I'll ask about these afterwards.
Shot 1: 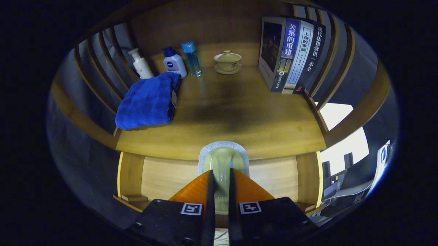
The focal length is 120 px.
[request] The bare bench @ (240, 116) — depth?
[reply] ~27.7 centimeters.
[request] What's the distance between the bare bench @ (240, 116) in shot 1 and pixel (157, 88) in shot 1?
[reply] ~21.6 centimeters.
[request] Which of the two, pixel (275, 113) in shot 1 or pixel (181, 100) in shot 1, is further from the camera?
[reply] Pixel (181, 100) in shot 1.
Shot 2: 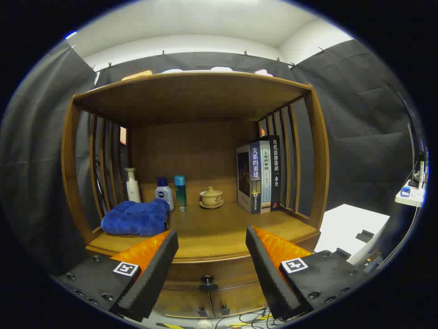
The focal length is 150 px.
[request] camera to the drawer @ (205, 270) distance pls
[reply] ~22.2 centimeters.
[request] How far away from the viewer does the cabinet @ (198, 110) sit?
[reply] ~44.7 centimeters.
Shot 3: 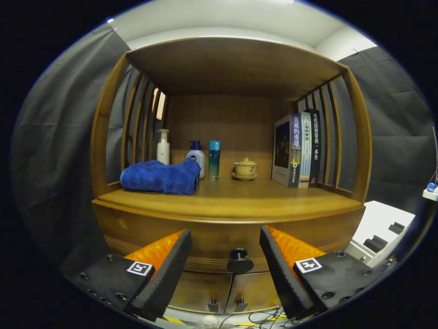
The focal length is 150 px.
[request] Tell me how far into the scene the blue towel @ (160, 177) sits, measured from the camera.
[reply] ~28.2 centimeters.
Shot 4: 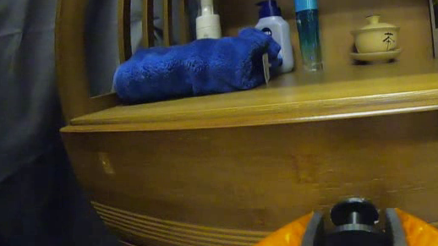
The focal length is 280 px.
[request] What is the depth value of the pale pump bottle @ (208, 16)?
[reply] ~47.4 centimeters.
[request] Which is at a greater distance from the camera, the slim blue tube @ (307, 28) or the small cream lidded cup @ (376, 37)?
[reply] The slim blue tube.
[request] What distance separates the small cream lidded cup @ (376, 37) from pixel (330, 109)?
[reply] ~29.9 centimeters.
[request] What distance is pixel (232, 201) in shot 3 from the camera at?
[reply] ~27.3 centimeters.
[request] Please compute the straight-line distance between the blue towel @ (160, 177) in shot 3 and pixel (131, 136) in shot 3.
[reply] ~18.7 centimeters.
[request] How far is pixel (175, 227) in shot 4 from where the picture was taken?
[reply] ~22.7 centimeters.
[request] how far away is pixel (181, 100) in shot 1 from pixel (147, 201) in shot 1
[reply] ~41.0 centimeters.
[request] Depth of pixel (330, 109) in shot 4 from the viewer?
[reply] ~14.6 centimeters.
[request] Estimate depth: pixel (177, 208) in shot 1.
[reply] ~5.5 centimeters.
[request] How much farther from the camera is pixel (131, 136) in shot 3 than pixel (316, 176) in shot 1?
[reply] 16.2 centimeters.
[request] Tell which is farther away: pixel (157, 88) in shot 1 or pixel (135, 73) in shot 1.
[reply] Pixel (135, 73) in shot 1.
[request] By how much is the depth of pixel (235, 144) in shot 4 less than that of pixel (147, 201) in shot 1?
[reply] 9.6 centimeters.
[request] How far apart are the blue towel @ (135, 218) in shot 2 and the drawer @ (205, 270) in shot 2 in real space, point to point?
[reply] ~21.6 centimeters.
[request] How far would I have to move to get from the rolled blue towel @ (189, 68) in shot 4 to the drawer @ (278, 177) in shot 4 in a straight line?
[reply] ~15.8 centimeters.
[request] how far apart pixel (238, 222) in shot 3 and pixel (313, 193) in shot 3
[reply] ~25.0 centimeters.
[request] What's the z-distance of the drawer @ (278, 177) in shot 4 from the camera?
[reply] ~17.0 centimeters.
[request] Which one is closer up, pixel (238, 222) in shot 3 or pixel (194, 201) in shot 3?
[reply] Pixel (238, 222) in shot 3.
